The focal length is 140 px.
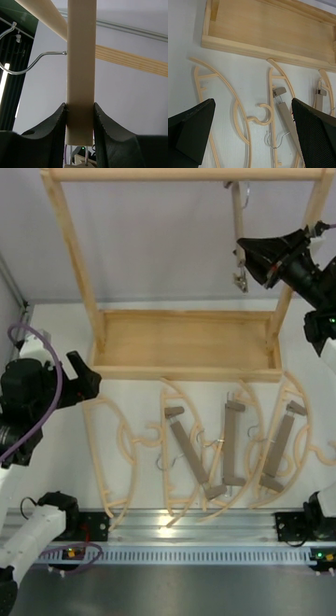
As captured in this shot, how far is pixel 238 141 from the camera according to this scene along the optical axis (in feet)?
1.28

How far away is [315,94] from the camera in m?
0.51

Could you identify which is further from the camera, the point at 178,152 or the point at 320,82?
the point at 320,82

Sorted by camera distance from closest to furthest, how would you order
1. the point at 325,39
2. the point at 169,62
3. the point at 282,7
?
the point at 169,62
the point at 282,7
the point at 325,39

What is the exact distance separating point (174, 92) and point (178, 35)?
0.16 metres

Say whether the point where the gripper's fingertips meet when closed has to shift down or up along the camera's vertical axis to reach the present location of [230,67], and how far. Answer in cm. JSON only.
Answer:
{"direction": "up", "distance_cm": 7.1}

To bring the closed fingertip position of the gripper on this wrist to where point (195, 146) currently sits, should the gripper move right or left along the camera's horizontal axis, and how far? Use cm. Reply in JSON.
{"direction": "left", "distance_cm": 4.2}

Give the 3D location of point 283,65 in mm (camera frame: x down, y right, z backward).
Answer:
(-67, 115, -494)

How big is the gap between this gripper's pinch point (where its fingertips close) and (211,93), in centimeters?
26.4

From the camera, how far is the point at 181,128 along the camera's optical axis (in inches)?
3.26

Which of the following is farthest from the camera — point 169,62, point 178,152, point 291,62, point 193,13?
point 291,62

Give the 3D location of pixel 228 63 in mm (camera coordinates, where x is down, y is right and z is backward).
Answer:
(-62, -72, -421)

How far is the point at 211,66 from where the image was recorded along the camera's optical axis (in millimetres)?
401

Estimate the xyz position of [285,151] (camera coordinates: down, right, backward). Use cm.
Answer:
(21.6, 11.0, -43.7)

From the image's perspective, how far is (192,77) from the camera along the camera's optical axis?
0.38 m

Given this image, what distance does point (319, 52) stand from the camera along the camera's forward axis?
56.2 cm

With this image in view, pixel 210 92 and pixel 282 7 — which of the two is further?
pixel 282 7

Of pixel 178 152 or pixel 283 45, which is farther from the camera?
pixel 283 45

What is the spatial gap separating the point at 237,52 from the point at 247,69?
6.2cm

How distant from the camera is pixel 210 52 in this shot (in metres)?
0.41

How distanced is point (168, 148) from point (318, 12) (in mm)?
654

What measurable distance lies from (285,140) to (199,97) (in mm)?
302

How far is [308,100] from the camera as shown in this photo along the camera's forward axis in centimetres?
50.3

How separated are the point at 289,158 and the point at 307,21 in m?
0.53

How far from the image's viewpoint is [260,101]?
0.43 metres

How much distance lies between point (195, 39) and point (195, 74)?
0.347 ft

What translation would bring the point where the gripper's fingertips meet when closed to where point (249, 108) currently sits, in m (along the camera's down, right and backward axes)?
(0.054, -0.008, -0.270)
